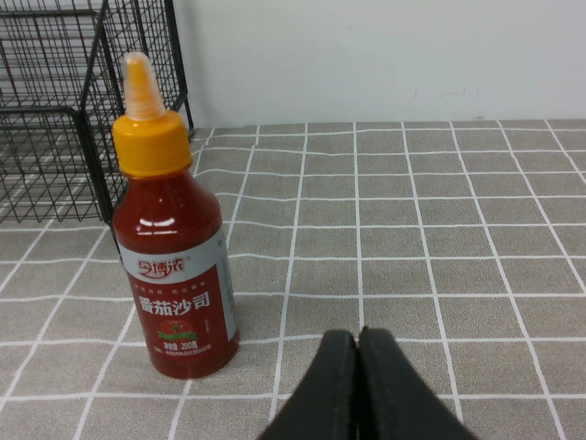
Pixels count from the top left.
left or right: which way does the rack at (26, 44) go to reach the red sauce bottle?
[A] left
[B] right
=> B
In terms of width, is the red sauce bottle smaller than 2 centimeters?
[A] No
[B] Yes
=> A
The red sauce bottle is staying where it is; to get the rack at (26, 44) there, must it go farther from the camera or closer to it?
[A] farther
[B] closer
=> B
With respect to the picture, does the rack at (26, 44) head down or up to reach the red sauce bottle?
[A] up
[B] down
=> B
